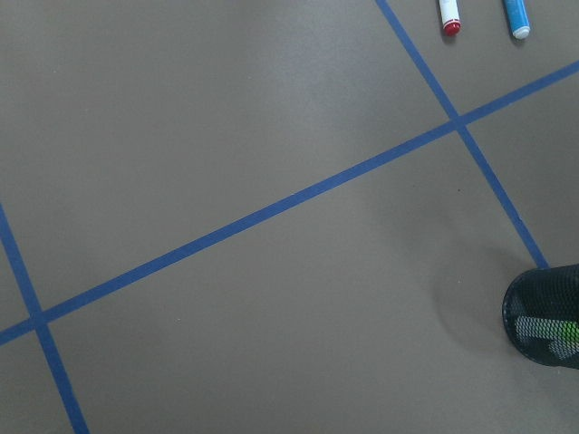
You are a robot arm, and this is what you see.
<question>From the camera, how far is the spot at pixel (475, 19)?</question>
<answer>16.7 in</answer>
<question>How far is the spot at pixel (347, 157) away from the spot at pixel (475, 19)?</question>
<answer>7.9 in</answer>
<question>Judge whether the spot at pixel (523, 315) lies more than 7 in away from the camera.</question>
<answer>yes</answer>
